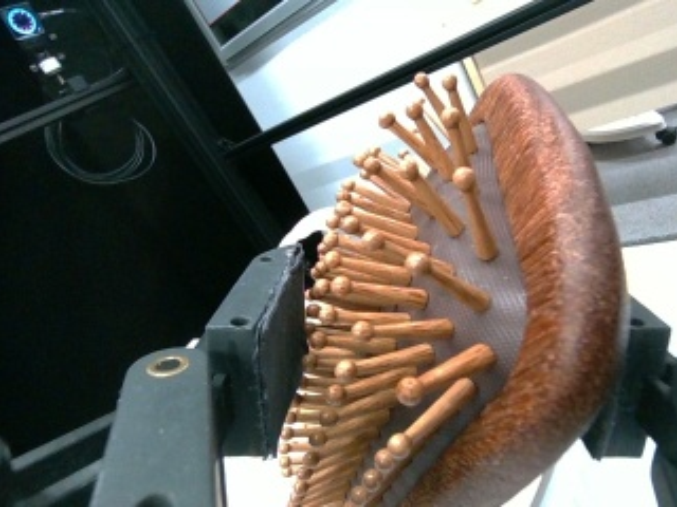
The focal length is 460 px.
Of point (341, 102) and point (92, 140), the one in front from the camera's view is point (341, 102).
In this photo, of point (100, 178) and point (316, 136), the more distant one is point (316, 136).
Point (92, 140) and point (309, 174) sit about 0.7 m from each other.
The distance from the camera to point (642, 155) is 1.5 m.
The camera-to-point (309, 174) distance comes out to 1.7 m.
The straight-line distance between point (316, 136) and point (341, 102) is 0.5 m.
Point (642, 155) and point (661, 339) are 1.8 m apart.
